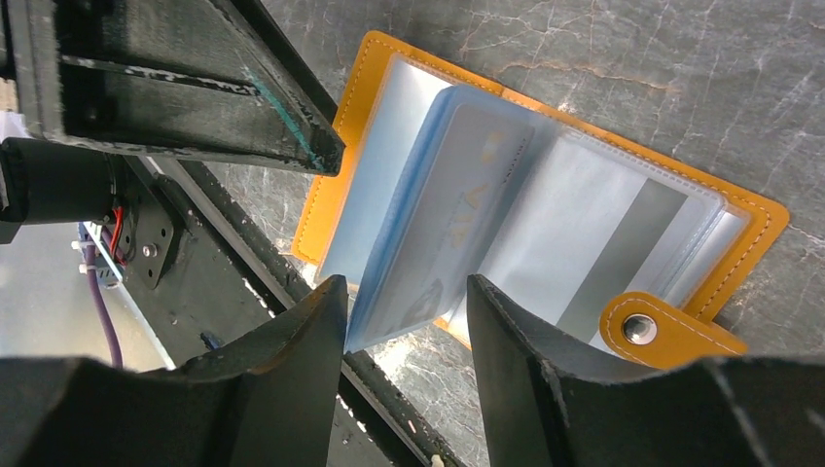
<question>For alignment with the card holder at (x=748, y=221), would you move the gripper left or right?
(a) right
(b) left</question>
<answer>(a) right</answer>
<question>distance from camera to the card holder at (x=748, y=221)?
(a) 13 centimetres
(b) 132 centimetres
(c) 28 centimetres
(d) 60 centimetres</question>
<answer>(a) 13 centimetres</answer>
